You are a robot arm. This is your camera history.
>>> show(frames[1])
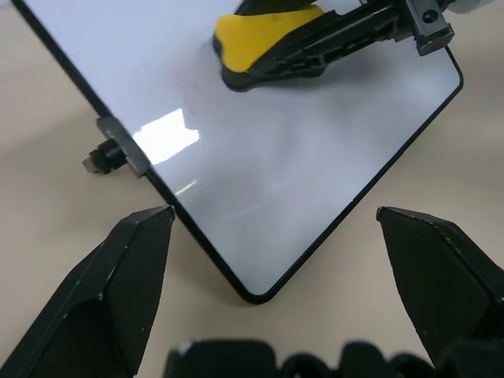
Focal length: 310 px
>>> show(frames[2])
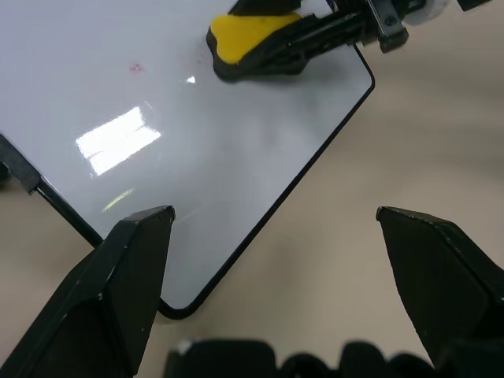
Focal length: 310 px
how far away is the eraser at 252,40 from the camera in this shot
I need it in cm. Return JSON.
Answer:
{"estimate_cm": 18.1}
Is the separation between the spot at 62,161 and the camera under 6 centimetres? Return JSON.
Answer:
{"estimate": false}
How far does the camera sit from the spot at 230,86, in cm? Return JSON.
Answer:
{"estimate_cm": 19.0}
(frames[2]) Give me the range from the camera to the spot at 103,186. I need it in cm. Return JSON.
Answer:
{"estimate_cm": 13.7}
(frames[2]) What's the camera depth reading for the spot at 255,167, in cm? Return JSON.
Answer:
{"estimate_cm": 18.7}
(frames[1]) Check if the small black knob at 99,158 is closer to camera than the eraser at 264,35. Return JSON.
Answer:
{"estimate": true}
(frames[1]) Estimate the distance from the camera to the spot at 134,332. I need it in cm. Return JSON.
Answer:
{"estimate_cm": 7.0}
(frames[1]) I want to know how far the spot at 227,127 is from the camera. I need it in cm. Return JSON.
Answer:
{"estimate_cm": 16.0}
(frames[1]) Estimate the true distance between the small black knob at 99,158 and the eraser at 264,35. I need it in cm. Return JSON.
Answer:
{"estimate_cm": 10.2}
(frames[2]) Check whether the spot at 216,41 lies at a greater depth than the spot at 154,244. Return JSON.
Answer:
{"estimate": true}
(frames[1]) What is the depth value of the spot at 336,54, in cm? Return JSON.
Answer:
{"estimate_cm": 15.9}
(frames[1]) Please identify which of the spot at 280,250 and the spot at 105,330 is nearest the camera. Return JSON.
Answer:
{"estimate": "spot at 105,330"}
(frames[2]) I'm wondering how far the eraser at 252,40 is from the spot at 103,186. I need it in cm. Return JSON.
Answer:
{"estimate_cm": 11.8}
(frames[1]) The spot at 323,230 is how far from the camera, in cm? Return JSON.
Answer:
{"estimate_cm": 17.6}
